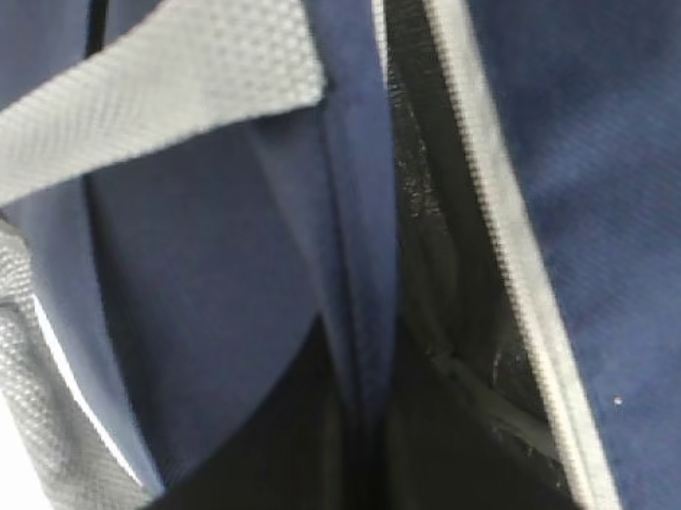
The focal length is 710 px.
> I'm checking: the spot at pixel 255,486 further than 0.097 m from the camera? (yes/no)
no
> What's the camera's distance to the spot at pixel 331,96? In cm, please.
around 9.2 cm
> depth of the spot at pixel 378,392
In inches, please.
around 3.7 in
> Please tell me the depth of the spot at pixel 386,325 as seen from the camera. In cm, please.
around 9.8 cm
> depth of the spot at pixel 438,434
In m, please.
around 0.083 m
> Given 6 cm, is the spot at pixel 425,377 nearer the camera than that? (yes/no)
no
